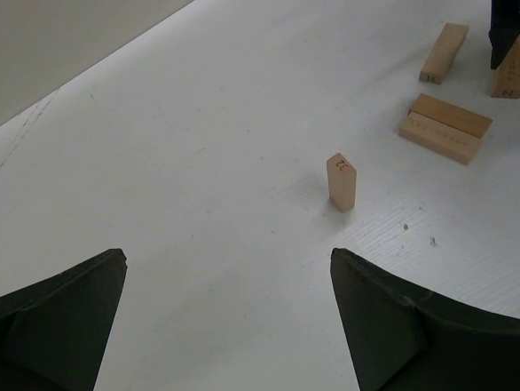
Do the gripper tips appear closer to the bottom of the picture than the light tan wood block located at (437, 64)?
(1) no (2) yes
2
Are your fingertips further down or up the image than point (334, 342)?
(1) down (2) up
2
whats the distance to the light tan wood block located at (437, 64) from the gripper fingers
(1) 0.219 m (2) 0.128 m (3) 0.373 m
3
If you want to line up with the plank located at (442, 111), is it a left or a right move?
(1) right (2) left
1
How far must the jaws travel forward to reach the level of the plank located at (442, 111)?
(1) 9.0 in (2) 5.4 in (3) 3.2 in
1
